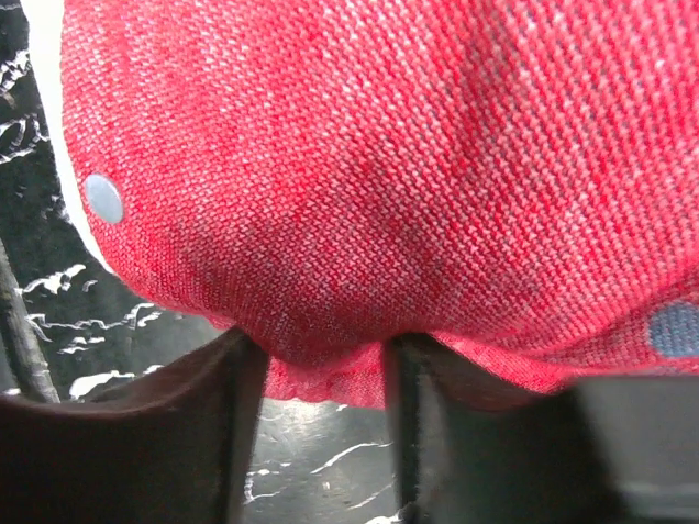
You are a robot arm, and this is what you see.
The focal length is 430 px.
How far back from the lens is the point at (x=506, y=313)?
Approx. 8.5 cm.
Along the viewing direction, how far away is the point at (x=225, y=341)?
Approx. 10.7 cm.
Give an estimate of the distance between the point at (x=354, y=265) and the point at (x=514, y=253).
Approx. 2.9 cm.
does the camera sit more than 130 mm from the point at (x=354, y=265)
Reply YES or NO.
NO.
